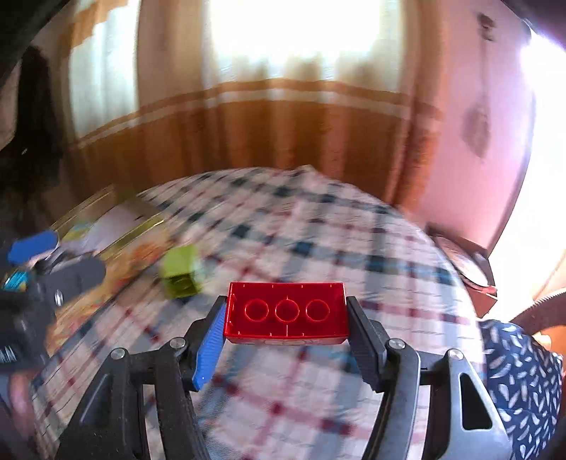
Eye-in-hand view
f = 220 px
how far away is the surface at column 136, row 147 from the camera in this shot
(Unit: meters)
0.708

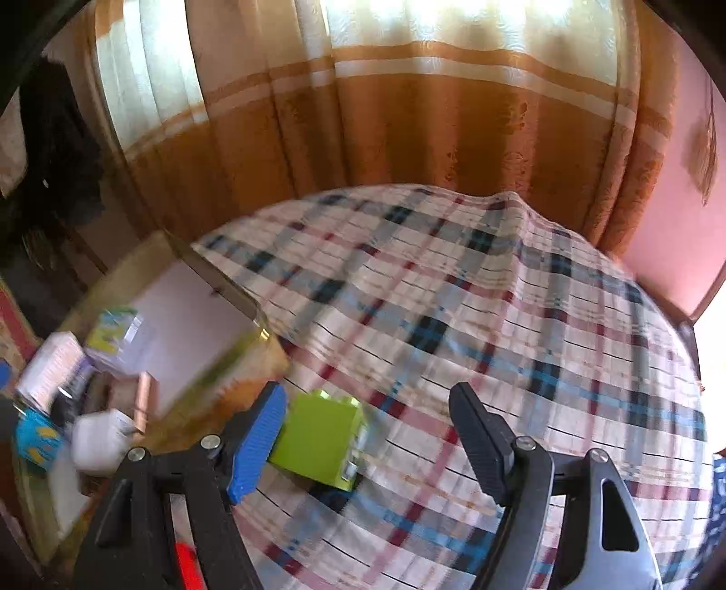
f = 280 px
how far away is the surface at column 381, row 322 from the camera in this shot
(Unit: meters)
0.187

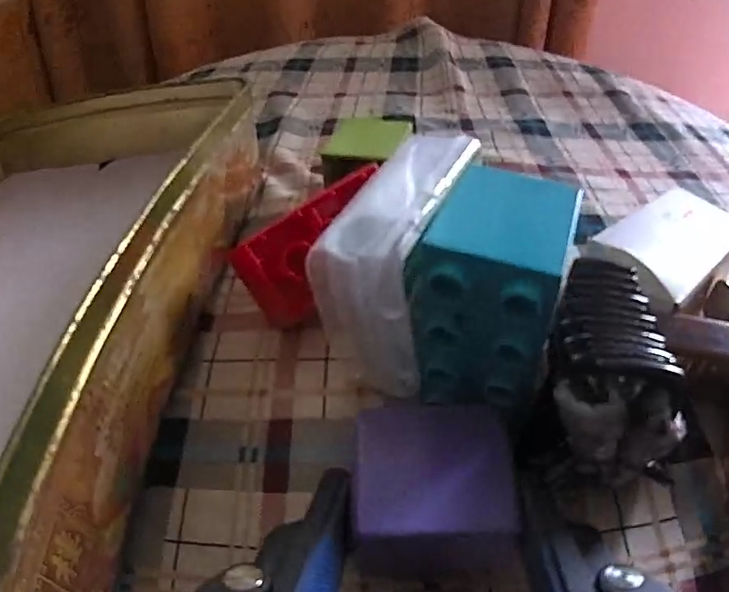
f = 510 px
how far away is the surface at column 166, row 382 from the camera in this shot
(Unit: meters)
0.148

